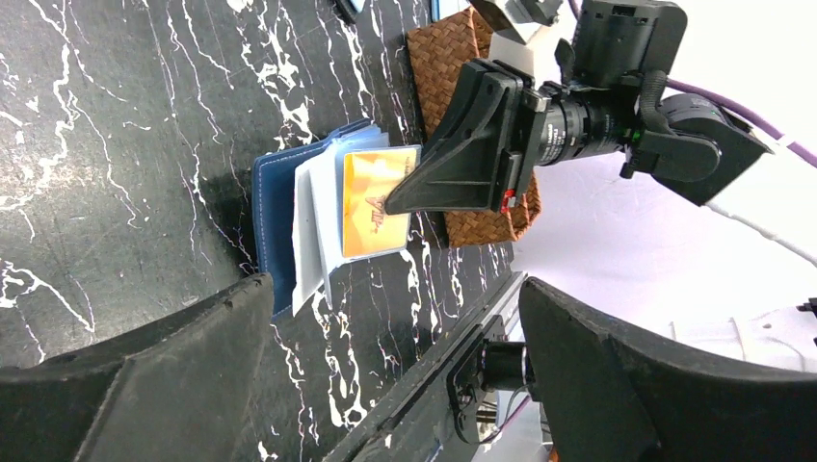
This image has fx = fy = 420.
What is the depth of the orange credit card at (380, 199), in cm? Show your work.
Actual size ≈ 7.8 cm
Opposite edges: (379, 253), (381, 150)
Apparent size = √((381 − 379)² + (253 − 150)²) = 103 px
Distance = focal length × actual size / apparent size = 420 × 7.8 / 103 = 31.8 cm
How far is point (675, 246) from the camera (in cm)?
66.8
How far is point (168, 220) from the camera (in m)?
0.213
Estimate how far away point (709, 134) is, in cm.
29.4
